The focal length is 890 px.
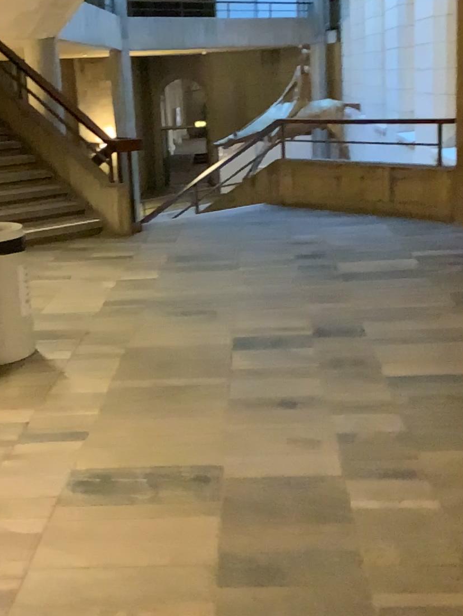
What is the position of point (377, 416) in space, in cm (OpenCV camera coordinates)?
(63, 46, 391)

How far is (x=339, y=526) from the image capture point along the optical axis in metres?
3.02

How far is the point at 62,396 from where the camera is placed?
432 centimetres

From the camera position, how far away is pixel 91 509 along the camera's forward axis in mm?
3195

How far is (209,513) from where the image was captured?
10.3ft

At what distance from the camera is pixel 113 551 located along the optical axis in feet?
9.58

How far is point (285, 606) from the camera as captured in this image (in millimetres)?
2603

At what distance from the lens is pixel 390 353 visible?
15.4 ft

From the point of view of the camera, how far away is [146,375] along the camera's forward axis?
454 centimetres

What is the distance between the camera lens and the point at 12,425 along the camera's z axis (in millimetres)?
3989
